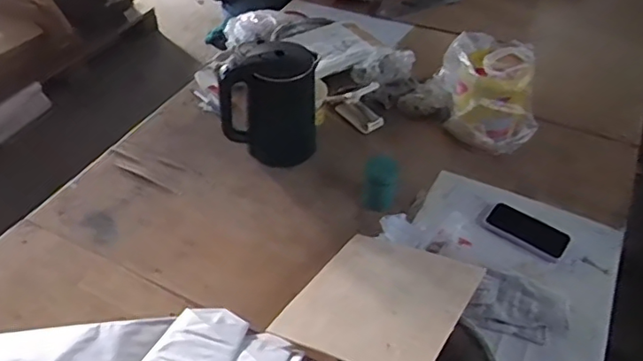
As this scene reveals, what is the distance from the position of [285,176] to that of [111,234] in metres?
0.367

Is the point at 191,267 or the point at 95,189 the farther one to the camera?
the point at 95,189

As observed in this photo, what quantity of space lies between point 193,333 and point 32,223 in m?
0.493

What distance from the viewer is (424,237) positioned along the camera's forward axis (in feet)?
3.334

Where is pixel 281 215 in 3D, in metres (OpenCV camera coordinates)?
(-0.080, 0.069, 1.129)

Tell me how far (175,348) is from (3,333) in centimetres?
34.3

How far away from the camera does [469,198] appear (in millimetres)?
1124

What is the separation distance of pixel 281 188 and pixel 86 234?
0.388 metres

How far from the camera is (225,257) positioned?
104.9 cm

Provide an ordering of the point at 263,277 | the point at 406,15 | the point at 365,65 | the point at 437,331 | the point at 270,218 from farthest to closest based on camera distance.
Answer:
the point at 406,15
the point at 365,65
the point at 270,218
the point at 263,277
the point at 437,331

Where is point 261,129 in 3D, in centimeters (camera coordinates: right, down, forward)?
(-12.5, -10.6, 118.9)

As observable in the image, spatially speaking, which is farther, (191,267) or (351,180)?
(351,180)

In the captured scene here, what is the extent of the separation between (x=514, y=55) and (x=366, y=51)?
387 mm

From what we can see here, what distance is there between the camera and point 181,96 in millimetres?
1401

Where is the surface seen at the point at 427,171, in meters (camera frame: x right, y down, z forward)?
(0.225, -0.020, 1.212)

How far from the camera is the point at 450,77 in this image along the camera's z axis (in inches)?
50.00

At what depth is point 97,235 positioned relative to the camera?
1080 mm

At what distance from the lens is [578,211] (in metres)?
1.119

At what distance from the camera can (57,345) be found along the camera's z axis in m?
0.856

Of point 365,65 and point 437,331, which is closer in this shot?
point 437,331

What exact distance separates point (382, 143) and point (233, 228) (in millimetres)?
377

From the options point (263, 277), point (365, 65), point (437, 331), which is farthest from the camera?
point (365, 65)

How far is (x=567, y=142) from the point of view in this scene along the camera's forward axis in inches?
47.80
